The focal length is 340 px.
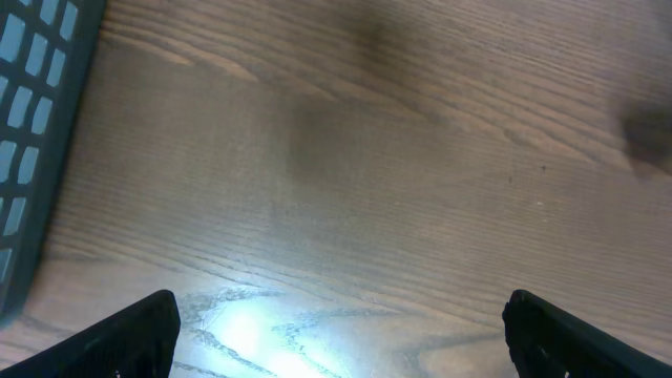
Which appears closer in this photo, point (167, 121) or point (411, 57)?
point (167, 121)

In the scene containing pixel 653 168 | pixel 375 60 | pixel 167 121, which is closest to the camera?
pixel 167 121

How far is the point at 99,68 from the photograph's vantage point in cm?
29.8

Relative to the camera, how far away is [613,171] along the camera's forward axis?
346mm

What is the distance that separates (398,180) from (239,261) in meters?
0.162

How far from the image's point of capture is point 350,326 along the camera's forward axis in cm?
30.7

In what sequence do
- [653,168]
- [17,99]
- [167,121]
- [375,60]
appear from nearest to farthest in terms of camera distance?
[17,99] → [167,121] → [375,60] → [653,168]

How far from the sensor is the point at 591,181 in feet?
1.125

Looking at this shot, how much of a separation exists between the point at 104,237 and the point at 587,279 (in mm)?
453

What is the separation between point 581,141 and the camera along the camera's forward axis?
0.345 m

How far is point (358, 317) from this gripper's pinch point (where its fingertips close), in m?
0.229

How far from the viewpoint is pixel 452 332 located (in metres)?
0.317

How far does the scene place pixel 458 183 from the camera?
0.327 metres

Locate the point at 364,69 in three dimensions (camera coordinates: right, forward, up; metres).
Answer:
(0.025, 0.324, 0.114)

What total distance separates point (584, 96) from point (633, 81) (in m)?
0.061

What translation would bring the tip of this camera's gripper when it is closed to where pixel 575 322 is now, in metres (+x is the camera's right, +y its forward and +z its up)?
(0.052, -0.022, 0.005)

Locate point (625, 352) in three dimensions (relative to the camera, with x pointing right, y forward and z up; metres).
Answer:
(0.054, 0.064, -0.031)

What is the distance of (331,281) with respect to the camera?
0.308 m

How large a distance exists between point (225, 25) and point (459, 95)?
231mm

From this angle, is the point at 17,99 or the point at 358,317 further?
the point at 358,317

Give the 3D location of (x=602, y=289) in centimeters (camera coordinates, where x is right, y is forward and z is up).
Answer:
(26.2, 33.6, -9.9)

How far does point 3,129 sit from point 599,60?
0.509m

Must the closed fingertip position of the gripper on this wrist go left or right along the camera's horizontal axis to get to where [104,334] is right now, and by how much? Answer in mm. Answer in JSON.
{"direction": "left", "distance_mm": 48}

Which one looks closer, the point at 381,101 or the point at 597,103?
the point at 381,101

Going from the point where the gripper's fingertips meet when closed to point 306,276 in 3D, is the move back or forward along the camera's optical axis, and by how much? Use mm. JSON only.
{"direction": "forward", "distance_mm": 211}

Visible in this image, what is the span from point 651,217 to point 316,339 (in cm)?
36.0

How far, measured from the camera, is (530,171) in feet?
1.103
